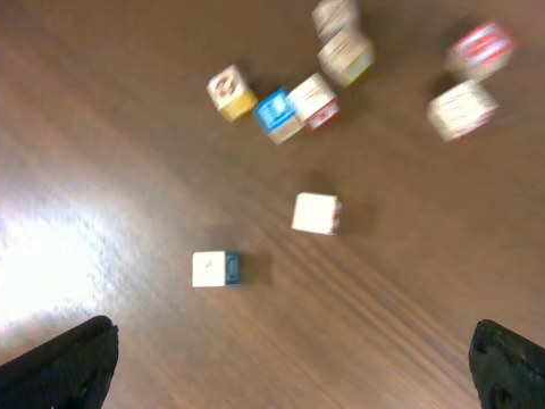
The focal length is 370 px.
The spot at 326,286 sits 0.321 m from the camera.
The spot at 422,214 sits 0.306 m from the camera.
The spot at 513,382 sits 0.075 m from the camera.
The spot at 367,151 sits 0.330 m from the camera.
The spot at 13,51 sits 0.505 m from the camera.
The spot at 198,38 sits 0.413 m from the camera.
